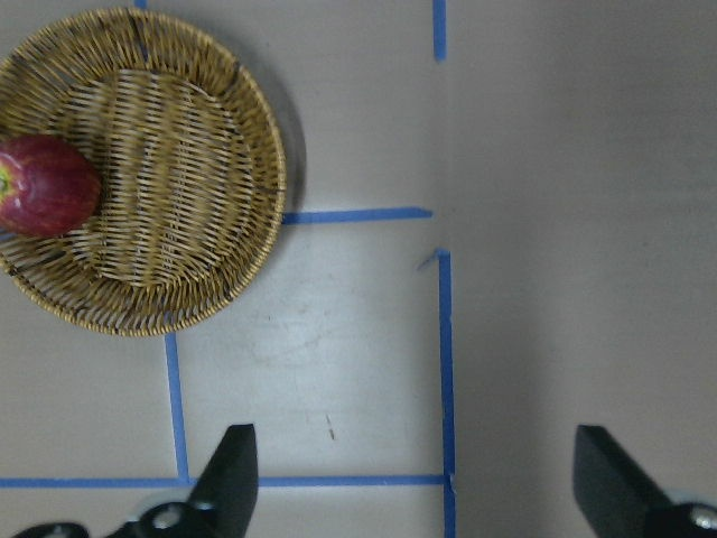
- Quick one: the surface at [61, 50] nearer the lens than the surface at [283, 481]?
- yep
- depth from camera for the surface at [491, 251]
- ~0.423 m
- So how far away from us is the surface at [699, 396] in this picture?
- ~0.427 m
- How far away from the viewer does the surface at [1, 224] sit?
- ~0.372 m
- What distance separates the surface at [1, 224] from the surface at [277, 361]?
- ~0.230 m
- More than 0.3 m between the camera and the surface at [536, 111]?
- yep
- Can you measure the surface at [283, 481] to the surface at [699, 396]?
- ~0.359 m
